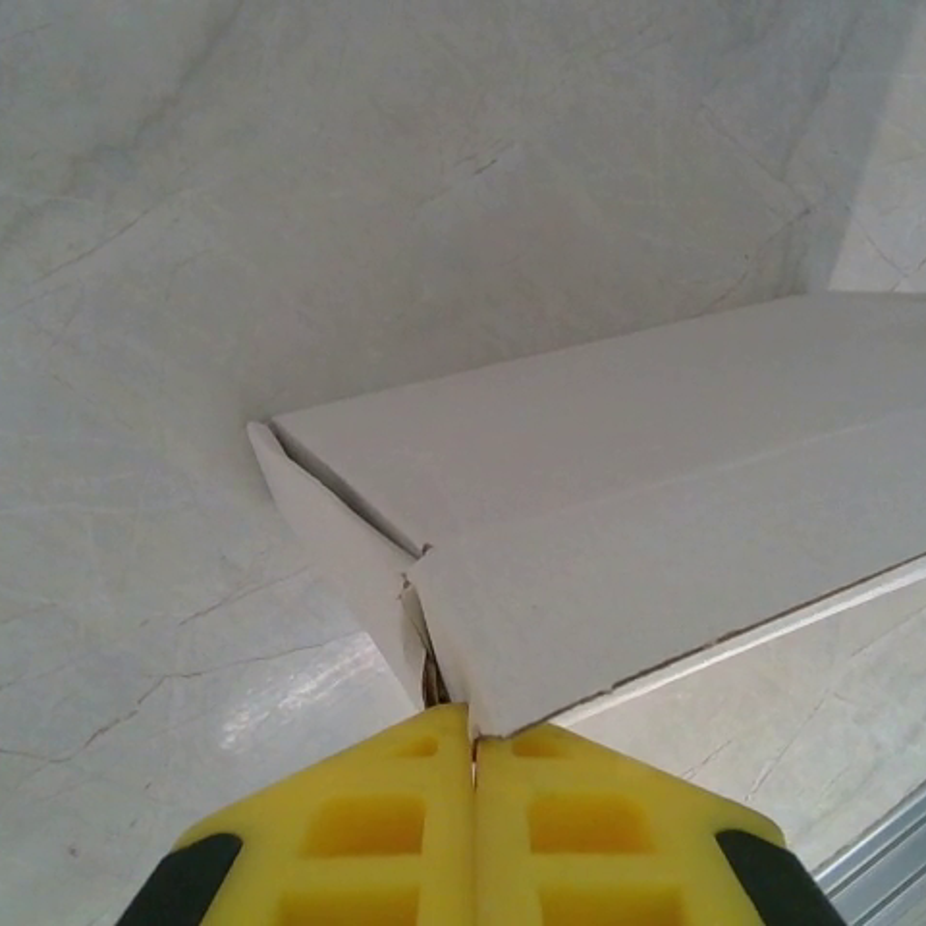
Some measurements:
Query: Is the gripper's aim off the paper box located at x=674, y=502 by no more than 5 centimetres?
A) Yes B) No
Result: A
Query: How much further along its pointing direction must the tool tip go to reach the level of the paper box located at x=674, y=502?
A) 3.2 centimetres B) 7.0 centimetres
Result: A
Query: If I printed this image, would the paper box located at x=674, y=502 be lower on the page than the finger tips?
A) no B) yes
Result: A
